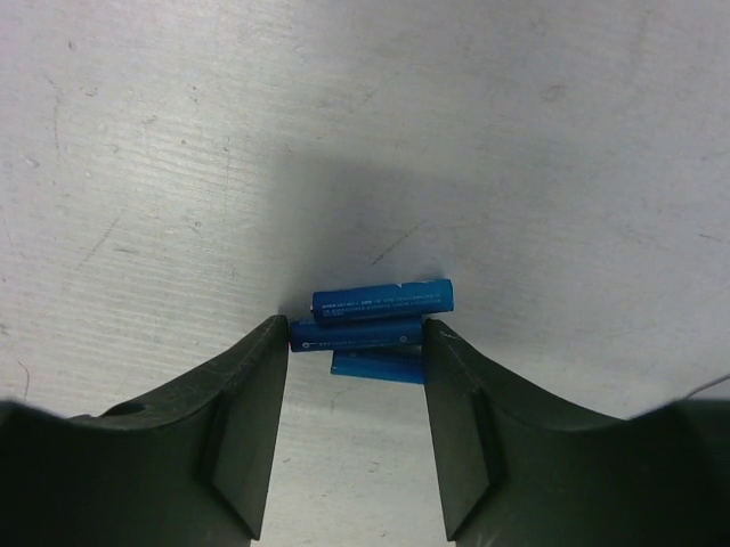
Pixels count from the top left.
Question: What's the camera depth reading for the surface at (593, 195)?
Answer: 12.7 cm

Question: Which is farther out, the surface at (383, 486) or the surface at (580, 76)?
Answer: the surface at (383, 486)

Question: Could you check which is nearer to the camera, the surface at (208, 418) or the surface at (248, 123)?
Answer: the surface at (208, 418)

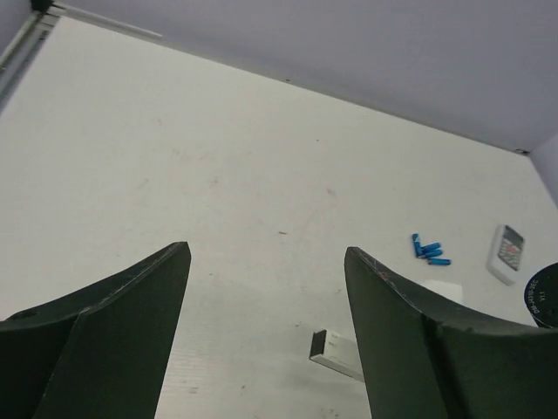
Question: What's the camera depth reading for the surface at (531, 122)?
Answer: 83.6 cm

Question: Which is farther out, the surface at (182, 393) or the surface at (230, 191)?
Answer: the surface at (230, 191)

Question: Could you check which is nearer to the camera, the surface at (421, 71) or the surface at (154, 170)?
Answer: the surface at (154, 170)

